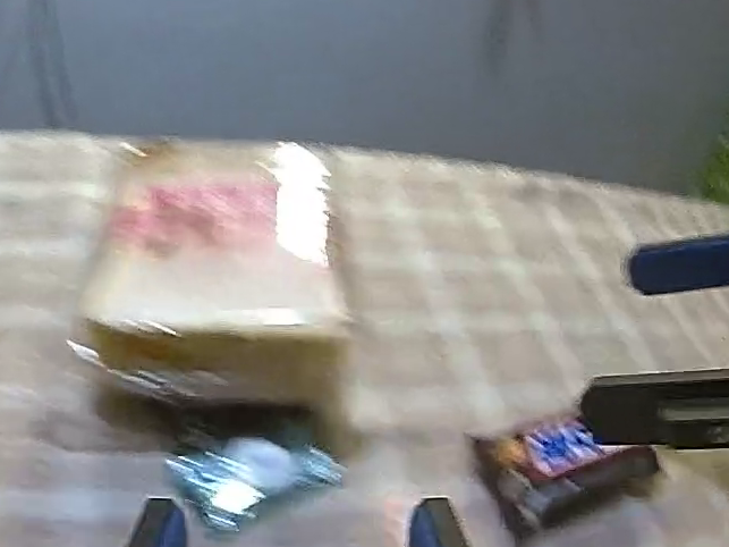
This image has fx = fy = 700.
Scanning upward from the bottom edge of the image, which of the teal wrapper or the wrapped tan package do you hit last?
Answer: The wrapped tan package.
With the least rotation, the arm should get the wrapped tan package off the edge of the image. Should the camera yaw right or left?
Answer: Right.
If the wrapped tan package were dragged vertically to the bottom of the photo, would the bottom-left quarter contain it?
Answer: Yes.
